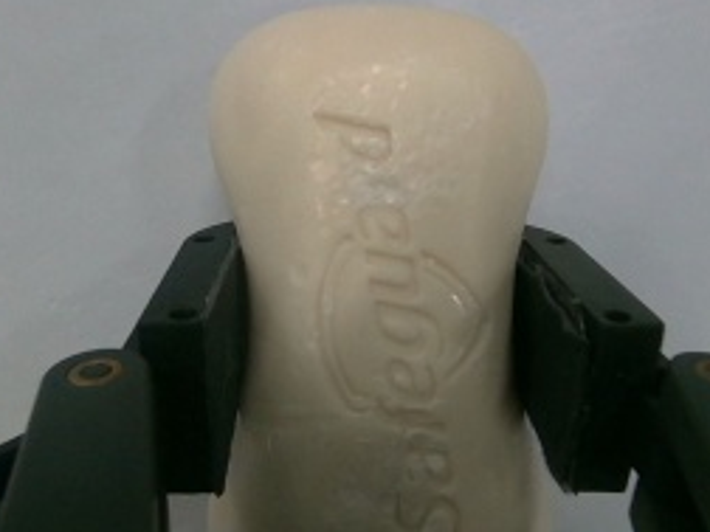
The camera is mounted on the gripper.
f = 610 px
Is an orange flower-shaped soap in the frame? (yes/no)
no

